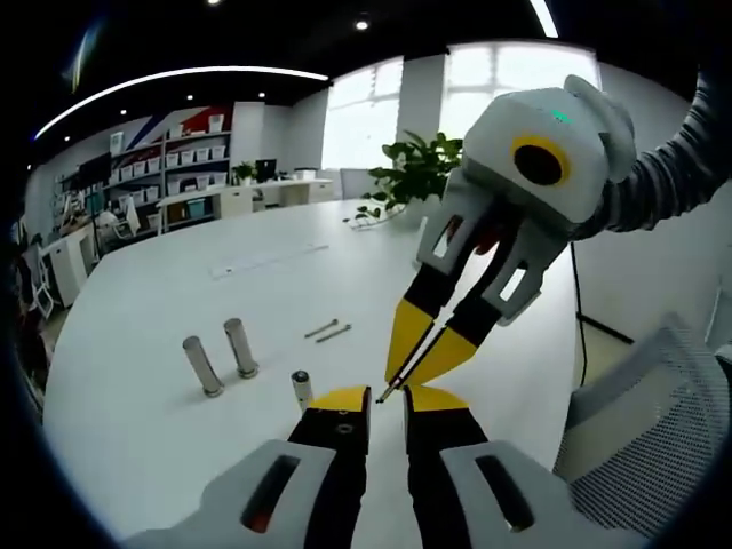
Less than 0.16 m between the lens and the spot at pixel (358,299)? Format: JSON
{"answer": false}
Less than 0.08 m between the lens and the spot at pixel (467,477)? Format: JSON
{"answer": true}
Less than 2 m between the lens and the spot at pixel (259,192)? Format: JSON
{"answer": false}
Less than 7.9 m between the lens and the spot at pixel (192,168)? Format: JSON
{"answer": true}
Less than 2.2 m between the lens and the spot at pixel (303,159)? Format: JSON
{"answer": false}
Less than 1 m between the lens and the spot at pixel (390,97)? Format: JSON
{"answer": false}
